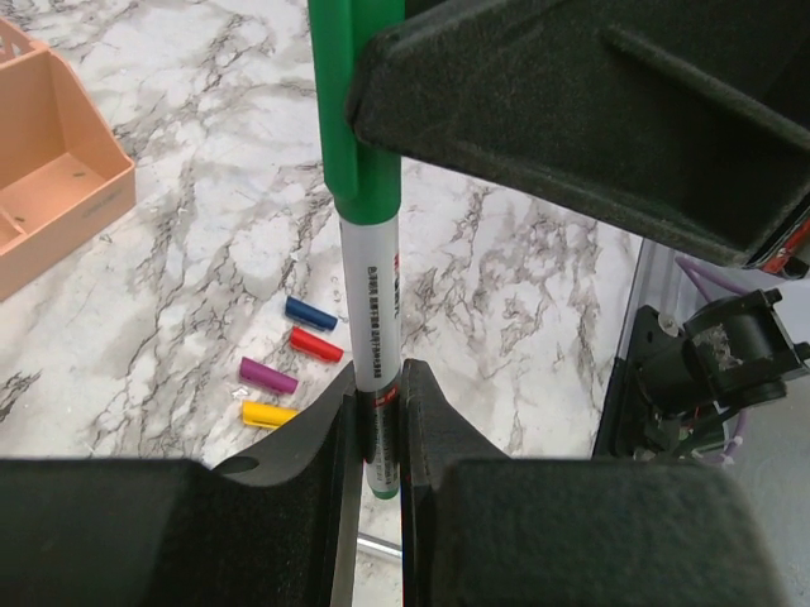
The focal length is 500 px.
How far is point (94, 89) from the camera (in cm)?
39.4
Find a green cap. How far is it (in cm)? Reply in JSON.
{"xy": [363, 176], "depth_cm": 7.2}
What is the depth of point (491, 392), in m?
0.424
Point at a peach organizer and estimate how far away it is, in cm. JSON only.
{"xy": [66, 171], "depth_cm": 35.1}
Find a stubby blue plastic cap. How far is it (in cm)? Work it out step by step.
Position in the image: (299, 310)
Endpoints: (285, 304), (334, 327)
Size in the image = √((334 − 285)² + (327 − 304)²) = 54 px
Actual size ≈ 3.9 cm
Depth = focal length × actual size / size in the image = 500 × 3.9 / 54 = 36.1 cm
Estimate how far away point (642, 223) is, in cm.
8.3
